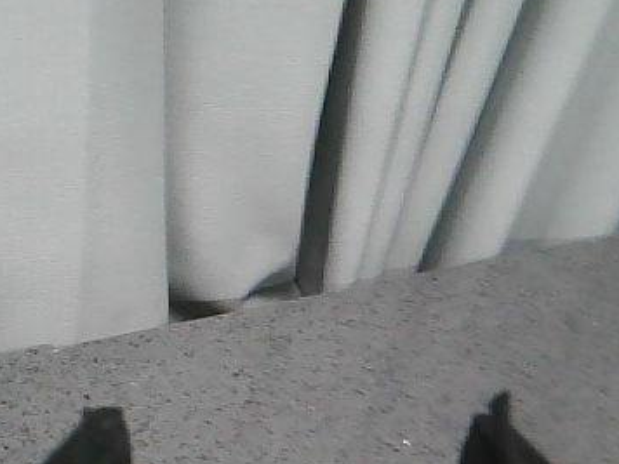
deeper of the spot at pixel (33, 450) and the spot at pixel (609, 417): spot at pixel (609, 417)
which nearer the spot at pixel (557, 134) or the spot at pixel (308, 16): spot at pixel (308, 16)
the spot at pixel (108, 174)-the spot at pixel (444, 32) closer to camera: spot at pixel (108, 174)
